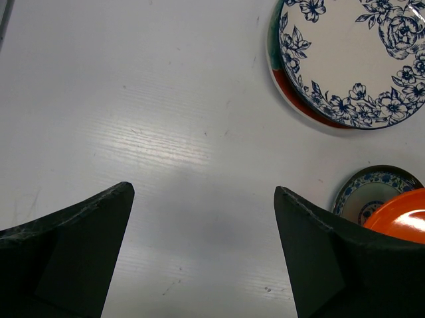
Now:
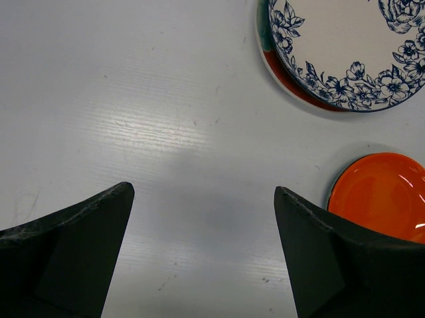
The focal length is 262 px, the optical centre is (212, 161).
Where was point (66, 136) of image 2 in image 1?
[83, 141]
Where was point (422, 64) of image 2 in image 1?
[419, 88]
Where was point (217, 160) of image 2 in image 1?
[225, 170]
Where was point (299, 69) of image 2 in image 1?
[305, 88]
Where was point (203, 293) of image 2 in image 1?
[206, 300]
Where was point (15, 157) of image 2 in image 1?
[34, 158]
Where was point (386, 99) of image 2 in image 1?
[385, 118]
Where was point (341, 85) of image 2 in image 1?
[344, 104]
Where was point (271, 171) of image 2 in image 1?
[276, 183]
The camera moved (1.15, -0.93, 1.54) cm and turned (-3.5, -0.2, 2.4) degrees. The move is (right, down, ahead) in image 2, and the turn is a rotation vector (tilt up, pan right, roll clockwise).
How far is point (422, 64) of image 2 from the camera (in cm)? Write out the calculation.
Match in image 1: (419, 88)
Lens distortion: small
With the camera's turn undone = (419, 88) rotated by (3.5, 0.2, -2.4) degrees = (421, 61)
Disparity in y = 61 - 64 = -3 px, too small to triangulate
Estimated depth ≈ 30.0 cm
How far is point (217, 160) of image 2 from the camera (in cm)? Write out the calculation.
Match in image 1: (225, 170)
Lens distortion: small
With the camera's turn undone = (225, 170) rotated by (3.5, 0.2, -2.4) degrees = (226, 153)
Disparity in x = 226 - 217 = 9 px, too small to triangulate
Estimated depth ≈ 31.8 cm
